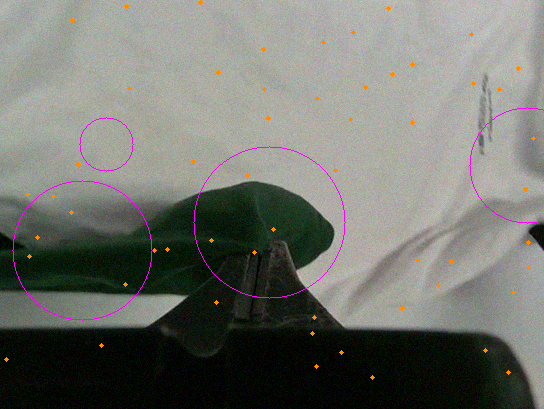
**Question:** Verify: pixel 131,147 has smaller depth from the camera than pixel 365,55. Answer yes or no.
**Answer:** Yes

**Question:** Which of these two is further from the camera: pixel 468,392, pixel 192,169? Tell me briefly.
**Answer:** Pixel 192,169 is further away.

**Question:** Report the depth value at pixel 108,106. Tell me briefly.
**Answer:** 30.2cm from the camera.

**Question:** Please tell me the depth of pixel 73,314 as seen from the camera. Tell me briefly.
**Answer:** I'd say 31.2cm.

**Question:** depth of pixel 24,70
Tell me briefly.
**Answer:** Maybe 27.3cm.

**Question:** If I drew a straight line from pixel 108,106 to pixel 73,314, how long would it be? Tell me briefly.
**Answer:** About 13.8cm.

